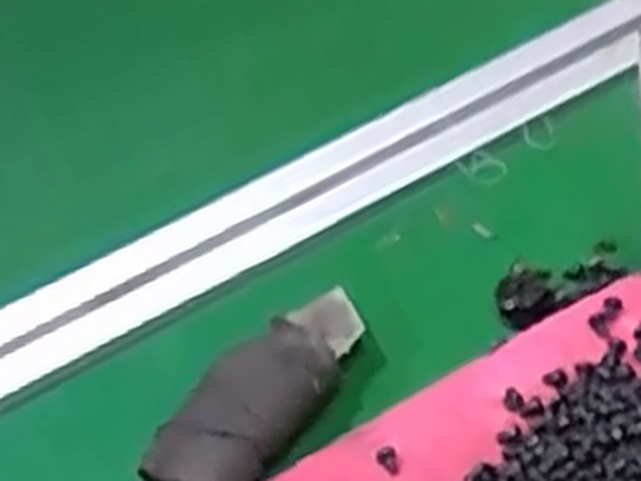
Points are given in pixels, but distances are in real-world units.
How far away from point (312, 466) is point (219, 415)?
0.028 meters

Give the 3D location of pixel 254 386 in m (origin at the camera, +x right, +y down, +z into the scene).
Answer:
(-0.017, 0.037, 0.343)

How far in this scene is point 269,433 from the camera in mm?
343

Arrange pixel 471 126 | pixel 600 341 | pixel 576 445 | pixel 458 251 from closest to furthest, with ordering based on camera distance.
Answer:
pixel 576 445
pixel 600 341
pixel 458 251
pixel 471 126

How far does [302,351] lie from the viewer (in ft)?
1.171

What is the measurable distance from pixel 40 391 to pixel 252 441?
0.090 m

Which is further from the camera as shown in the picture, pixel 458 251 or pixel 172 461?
pixel 458 251

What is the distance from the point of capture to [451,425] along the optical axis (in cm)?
32.6

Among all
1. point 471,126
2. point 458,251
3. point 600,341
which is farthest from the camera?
point 471,126

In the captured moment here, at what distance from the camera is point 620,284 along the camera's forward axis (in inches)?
13.65

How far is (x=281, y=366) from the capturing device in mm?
344

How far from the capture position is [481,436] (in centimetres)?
31.9

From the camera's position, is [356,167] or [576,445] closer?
[576,445]

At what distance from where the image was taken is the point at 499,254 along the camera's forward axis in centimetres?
39.2

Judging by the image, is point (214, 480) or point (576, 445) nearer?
point (576, 445)

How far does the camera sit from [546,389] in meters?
0.325

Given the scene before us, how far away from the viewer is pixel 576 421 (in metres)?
0.309

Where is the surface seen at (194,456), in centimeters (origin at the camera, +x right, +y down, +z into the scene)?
(-3.1, 5.4, 33.8)

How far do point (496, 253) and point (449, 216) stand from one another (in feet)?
0.058

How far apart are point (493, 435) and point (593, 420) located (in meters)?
0.026

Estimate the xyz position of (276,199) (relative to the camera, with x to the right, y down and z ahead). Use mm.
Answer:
(-15, -14, 444)

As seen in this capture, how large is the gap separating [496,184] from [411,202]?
2.9 centimetres
